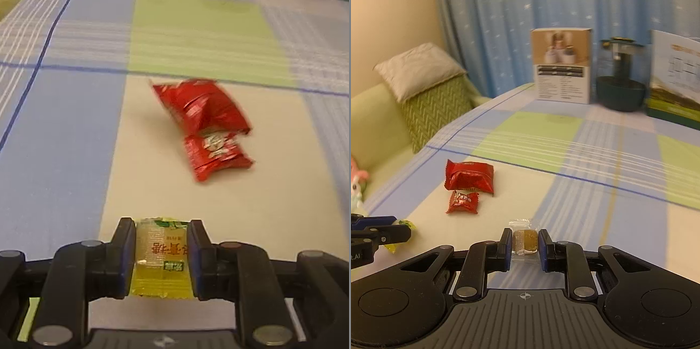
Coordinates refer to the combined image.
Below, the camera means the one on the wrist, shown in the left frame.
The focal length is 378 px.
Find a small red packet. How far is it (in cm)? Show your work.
Location: (215, 156)
Endpoints: (189, 161), (240, 146)
Apparent size = √((240 − 189)² + (161 − 146)²) = 53 px
Physical size ≈ 3.3 cm
Distance = focal length × physical size / apparent size = 378 × 3.3 / 53 = 23.5 cm
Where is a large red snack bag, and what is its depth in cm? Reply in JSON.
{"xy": [201, 110], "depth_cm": 23.2}
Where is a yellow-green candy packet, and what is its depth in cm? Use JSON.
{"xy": [162, 261], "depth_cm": 13.5}
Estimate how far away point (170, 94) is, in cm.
23.9
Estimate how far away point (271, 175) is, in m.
0.237
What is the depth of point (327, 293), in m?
0.072
